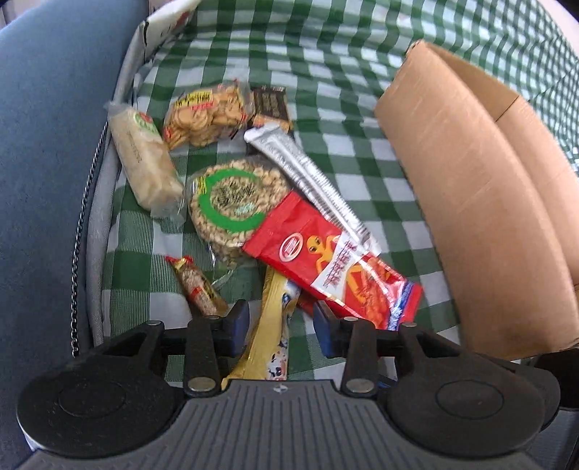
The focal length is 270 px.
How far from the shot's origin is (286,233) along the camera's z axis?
18.8 centimetres

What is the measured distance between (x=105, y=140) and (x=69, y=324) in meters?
0.169

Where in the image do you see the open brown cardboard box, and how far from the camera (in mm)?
[481,188], 186 mm

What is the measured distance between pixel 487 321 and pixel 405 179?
0.187 m

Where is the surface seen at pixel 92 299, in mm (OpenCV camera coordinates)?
(-131, 40, 149)

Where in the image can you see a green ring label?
[228, 206]

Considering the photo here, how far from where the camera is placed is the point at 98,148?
186mm

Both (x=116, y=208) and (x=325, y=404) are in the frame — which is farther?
(x=116, y=208)

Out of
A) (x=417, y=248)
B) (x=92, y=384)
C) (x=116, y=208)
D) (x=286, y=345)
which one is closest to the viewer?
(x=92, y=384)

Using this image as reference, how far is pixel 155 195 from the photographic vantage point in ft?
0.583

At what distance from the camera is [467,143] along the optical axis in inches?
7.55

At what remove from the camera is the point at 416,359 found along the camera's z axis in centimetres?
6.7

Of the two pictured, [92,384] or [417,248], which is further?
[417,248]

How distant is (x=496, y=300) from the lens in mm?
179

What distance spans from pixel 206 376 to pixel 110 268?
0.135 metres

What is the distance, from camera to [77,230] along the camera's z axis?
0.499ft

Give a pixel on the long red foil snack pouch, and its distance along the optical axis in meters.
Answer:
(333, 268), 0.190 meters

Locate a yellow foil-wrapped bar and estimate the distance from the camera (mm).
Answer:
(270, 336), 153 mm

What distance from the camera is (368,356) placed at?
0.073 m

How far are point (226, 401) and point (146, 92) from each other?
32.8cm

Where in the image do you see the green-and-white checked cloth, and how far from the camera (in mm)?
(344, 152), 284 mm

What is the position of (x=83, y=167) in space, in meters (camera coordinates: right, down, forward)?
(-0.154, -0.058, 0.161)
